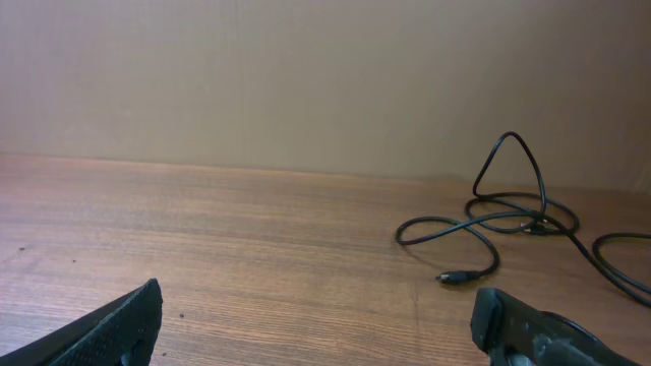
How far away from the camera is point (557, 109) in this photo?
54.0 cm

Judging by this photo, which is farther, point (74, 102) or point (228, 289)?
point (74, 102)

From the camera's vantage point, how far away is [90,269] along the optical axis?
38.1 cm

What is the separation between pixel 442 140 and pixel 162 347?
51.5cm

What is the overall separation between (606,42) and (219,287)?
2.104ft

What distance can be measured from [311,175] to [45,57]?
547 mm

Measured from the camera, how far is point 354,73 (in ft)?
1.83

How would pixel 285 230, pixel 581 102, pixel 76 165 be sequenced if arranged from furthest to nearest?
pixel 76 165 → pixel 581 102 → pixel 285 230

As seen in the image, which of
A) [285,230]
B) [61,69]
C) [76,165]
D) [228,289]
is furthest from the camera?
[76,165]

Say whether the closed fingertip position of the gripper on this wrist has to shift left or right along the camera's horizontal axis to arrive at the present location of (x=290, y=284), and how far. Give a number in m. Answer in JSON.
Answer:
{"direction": "left", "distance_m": 0.035}

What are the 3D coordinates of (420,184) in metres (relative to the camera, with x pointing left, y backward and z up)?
(-0.179, -0.601, -0.005)

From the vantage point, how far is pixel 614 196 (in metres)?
0.57

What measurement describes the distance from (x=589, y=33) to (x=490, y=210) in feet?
0.99

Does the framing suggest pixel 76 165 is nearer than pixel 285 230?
No

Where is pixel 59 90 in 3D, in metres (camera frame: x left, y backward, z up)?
(0.515, -0.639, 0.178)

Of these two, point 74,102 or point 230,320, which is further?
point 74,102

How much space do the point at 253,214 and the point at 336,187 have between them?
160 mm

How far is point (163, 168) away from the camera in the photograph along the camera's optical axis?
0.65 meters

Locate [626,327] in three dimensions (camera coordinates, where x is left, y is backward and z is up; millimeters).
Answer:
(-296, -320, -143)

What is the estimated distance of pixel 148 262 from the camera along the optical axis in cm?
39.3

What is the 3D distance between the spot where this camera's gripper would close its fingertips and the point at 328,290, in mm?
278

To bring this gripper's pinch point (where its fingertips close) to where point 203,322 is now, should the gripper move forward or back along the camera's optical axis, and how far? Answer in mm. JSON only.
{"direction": "forward", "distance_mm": 222}

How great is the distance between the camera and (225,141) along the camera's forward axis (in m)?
0.64

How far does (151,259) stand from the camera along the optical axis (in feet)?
1.31

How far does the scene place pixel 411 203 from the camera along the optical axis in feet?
1.76

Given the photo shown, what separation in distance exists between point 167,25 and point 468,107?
0.53 metres

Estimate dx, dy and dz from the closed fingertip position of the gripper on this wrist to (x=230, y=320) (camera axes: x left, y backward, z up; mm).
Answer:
(89, -225, -100)
